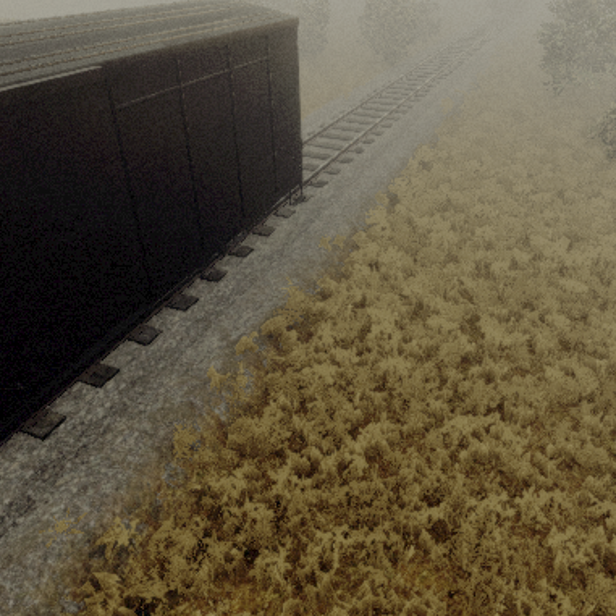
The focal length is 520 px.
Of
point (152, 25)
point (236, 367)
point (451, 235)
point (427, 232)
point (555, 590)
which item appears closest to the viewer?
point (555, 590)

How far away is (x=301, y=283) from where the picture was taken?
1111 cm

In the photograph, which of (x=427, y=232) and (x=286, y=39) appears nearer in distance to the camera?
(x=286, y=39)

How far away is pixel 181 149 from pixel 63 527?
5.22 meters

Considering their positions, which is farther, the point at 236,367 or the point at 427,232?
the point at 427,232

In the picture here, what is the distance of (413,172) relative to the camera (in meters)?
15.7

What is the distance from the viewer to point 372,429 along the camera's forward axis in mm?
8192

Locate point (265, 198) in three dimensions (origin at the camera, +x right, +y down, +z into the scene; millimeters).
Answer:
(-859, -2368, 10818)

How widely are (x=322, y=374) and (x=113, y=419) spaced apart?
321cm

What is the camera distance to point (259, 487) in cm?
782

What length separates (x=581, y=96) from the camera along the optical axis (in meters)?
22.5

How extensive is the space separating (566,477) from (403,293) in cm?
459

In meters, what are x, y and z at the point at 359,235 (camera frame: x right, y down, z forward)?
(1.32, -1.87, 12.72)

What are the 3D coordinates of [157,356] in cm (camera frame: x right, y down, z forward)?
(-248, 73, 926)

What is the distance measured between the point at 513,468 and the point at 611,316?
14.3ft

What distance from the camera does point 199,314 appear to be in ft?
33.2

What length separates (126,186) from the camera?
722cm

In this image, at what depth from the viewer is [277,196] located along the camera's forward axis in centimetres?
1126

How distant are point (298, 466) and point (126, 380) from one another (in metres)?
3.06

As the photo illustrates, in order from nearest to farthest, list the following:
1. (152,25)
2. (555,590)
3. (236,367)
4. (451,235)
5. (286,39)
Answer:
1. (555,590)
2. (152,25)
3. (236,367)
4. (286,39)
5. (451,235)

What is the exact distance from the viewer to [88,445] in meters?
8.01

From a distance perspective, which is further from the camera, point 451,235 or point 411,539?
point 451,235

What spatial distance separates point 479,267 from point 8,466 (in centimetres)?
975
